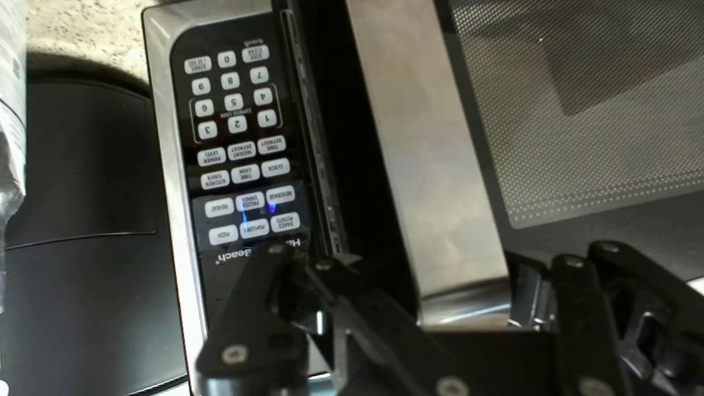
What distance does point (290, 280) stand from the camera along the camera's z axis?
120 millimetres

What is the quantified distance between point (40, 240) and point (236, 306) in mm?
300

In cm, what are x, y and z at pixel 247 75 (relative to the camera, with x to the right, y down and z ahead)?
(-6.8, -7.9, 25.9)

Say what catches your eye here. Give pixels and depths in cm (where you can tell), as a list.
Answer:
- silver strip (429, 154): 14.3 cm
- microwave door (528, 154)
- button panel (236, 143): 25.2 cm

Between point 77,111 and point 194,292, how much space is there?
216mm

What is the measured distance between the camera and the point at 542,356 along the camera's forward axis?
88 millimetres

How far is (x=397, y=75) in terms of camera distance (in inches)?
5.70

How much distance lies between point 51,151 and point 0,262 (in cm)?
13.4

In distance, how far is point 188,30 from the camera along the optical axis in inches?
10.46

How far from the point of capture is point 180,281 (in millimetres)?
241

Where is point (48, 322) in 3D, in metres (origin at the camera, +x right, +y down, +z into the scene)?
(-0.229, 0.093, 0.303)

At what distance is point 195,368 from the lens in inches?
3.27

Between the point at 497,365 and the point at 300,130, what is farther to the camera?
the point at 300,130

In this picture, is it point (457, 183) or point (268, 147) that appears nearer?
point (457, 183)

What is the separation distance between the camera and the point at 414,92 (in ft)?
0.476

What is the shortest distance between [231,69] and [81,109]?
174 millimetres

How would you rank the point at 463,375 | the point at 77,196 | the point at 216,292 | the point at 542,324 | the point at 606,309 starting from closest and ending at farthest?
1. the point at 463,375
2. the point at 606,309
3. the point at 542,324
4. the point at 216,292
5. the point at 77,196

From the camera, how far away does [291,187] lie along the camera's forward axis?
0.808 ft
